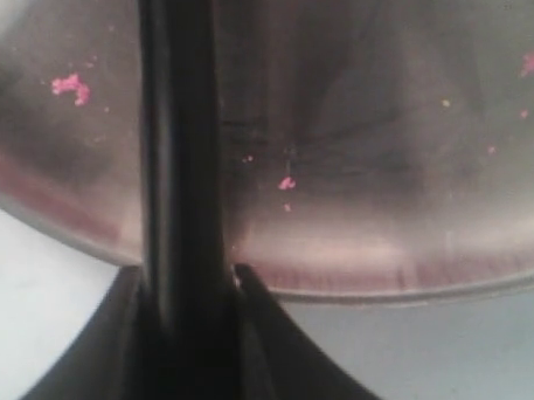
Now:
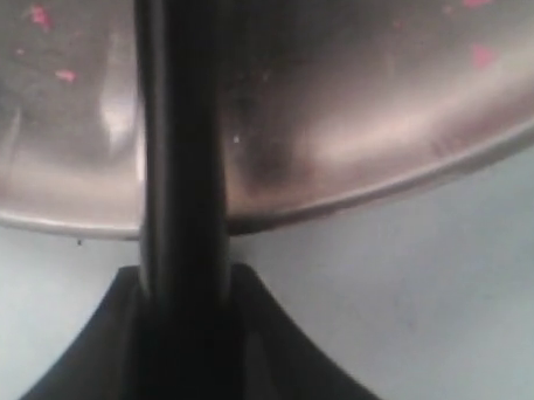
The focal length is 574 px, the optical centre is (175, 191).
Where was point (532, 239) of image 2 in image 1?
out of view
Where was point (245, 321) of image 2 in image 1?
on the gripper
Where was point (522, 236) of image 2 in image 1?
out of view
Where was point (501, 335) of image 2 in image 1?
out of view
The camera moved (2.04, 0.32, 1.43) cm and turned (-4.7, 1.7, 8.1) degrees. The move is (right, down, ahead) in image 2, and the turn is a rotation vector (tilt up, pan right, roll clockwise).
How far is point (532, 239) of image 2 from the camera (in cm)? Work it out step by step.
Same point in image 1: out of view, so can't triangulate
Depth ≈ 10.7 cm
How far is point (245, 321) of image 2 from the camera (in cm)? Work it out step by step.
Same point in image 1: it moves with the camera, so can't triangulate
Depth ≈ 9.5 cm
